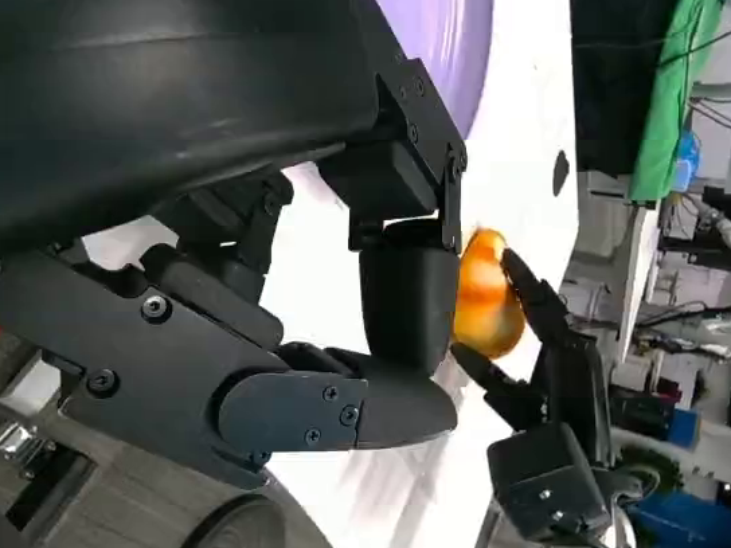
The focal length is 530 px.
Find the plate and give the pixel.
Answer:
(454, 15)

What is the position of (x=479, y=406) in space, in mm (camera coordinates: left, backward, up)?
(-113, -521, -131)

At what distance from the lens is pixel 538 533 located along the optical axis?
11.89 inches

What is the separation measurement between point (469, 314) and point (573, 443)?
122 millimetres

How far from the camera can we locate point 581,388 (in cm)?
32.6

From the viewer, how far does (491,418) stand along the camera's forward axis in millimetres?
563

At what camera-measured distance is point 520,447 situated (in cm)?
30.0

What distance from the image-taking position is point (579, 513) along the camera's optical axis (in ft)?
0.963

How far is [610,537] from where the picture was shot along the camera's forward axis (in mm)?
306

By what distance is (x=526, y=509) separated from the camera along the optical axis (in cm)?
29.5

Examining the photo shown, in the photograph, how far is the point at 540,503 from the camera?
0.293m

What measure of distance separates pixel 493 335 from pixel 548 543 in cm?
14.4

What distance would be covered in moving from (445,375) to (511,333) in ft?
0.215

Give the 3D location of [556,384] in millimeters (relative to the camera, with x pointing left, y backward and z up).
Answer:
(-122, -333, -71)

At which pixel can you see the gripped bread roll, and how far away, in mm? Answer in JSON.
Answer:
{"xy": [487, 298], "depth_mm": 390}
